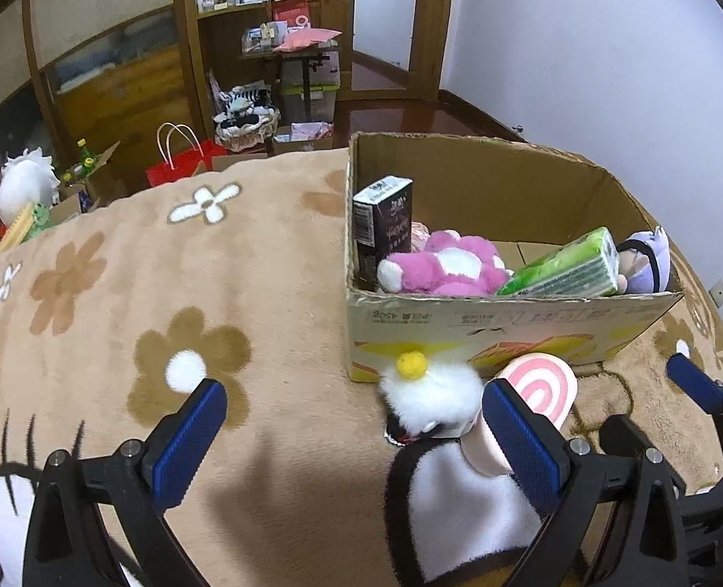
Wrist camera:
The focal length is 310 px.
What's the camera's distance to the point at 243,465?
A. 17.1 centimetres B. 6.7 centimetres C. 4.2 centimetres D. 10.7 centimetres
A. 17.1 centimetres
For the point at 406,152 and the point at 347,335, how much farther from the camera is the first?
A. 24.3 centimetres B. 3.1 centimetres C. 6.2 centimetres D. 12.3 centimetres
C. 6.2 centimetres
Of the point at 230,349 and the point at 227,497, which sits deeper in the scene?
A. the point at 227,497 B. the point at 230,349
B. the point at 230,349
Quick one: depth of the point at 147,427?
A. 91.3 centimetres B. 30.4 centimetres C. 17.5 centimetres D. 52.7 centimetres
C. 17.5 centimetres
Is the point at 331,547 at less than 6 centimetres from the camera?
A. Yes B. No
B. No
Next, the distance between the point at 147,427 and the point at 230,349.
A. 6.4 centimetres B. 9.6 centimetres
B. 9.6 centimetres
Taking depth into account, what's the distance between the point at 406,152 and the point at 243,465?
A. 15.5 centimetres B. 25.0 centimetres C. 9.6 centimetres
B. 25.0 centimetres
